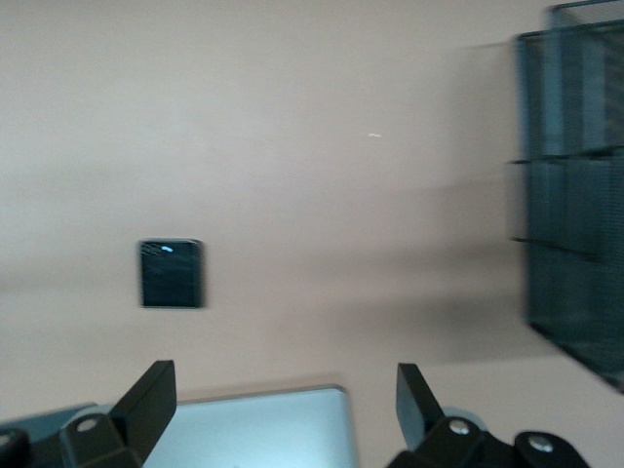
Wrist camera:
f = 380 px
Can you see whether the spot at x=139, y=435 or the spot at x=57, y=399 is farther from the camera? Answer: The spot at x=57, y=399
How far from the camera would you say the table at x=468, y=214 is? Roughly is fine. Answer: 0.43 m
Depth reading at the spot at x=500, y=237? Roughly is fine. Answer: 0.43 m
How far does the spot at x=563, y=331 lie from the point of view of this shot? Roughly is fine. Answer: 0.38 m
